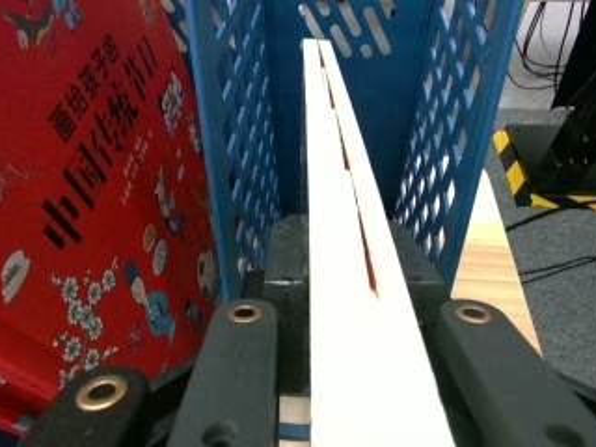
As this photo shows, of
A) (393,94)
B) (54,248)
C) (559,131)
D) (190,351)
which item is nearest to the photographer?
(54,248)

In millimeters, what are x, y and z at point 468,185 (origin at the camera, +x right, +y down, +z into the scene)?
(52, -12, 123)

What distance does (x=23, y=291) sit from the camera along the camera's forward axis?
0.101 metres

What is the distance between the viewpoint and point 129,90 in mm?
160

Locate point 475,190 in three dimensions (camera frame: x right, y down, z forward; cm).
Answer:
(5.4, -1.0, 12.2)

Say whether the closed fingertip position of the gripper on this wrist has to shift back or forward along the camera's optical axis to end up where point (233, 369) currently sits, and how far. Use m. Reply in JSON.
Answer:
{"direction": "back", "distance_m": 0.054}

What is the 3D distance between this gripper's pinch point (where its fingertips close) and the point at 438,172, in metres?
0.079

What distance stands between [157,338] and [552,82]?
170.1cm

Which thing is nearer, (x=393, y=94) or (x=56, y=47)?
(x=56, y=47)

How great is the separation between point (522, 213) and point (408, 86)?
1.028m

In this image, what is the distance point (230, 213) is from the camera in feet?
0.501

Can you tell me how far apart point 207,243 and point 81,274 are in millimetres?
113

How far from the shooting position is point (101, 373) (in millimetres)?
61

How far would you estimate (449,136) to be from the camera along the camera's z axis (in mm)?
153

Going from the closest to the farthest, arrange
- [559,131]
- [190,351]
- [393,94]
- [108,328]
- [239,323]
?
[239,323] < [108,328] < [190,351] < [393,94] < [559,131]

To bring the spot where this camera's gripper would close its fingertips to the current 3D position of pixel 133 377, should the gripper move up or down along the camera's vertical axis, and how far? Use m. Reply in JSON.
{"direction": "down", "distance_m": 0.017}

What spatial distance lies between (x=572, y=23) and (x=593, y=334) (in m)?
1.053

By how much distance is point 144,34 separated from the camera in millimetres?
177

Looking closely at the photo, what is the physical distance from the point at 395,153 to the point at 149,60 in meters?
0.155

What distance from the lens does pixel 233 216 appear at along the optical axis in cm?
16.0

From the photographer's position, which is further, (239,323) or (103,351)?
(103,351)

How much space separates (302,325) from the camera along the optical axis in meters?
0.082

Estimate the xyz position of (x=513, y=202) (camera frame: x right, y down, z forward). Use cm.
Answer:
(60.0, -6.0, 111.9)

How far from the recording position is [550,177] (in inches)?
44.32

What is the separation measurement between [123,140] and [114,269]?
0.160 ft

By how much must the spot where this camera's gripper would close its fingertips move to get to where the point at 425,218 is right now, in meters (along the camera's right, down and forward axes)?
(0.052, -0.009, 0.081)

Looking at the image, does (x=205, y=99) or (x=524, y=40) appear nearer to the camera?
(x=205, y=99)
